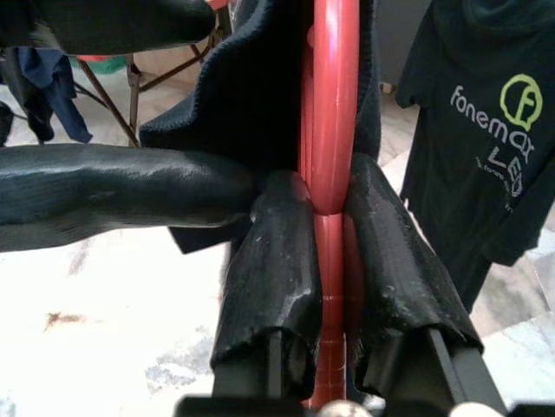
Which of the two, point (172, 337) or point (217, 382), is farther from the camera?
point (172, 337)

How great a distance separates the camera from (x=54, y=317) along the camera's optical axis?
1.049 metres

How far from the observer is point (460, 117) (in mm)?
566

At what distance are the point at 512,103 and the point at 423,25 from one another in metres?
0.232

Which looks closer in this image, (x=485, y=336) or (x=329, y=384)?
(x=329, y=384)

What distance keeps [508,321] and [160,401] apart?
0.886 meters

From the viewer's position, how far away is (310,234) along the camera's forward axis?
6.7cm

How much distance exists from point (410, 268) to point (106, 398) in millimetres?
1006

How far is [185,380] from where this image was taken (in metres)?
0.851

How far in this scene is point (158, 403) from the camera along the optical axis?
0.816 m

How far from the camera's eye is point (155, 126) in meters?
0.105

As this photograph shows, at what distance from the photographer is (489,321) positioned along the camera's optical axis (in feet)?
2.960

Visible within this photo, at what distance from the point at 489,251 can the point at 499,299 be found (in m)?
0.524

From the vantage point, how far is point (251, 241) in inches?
2.70

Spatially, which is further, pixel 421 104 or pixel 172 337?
pixel 172 337

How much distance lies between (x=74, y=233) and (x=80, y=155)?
2.2 cm

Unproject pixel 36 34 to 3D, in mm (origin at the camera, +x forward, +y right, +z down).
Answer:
(125, -87, -62)

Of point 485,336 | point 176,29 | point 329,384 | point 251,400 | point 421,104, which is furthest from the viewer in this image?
point 485,336

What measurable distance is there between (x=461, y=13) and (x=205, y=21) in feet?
1.703

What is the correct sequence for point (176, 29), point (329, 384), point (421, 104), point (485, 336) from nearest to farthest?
point (329, 384)
point (176, 29)
point (421, 104)
point (485, 336)

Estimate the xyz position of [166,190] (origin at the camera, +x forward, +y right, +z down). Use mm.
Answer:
(95, -31, -4)

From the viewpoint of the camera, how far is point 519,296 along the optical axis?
3.101 feet

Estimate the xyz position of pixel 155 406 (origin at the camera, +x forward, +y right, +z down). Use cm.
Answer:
(81.3, -29.0, 46.7)
